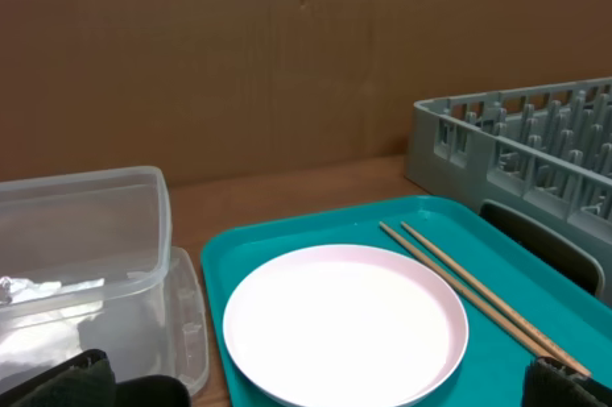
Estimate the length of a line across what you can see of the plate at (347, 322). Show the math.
True size ≈ 18.2 cm
Edges: (223, 332), (467, 332)
Size in the image = 467 - 223 = 244 px
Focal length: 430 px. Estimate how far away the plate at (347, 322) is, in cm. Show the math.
Depth = focal length * true size / size in the image = 430 * 18.2 / 244 = 32.1 cm
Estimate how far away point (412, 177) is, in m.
0.607
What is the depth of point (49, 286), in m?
0.348
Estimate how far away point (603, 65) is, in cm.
75.3
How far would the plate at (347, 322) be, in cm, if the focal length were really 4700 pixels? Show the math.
Depth = focal length * true size / size in the image = 4700 * 18.2 / 244 = 350.6 cm
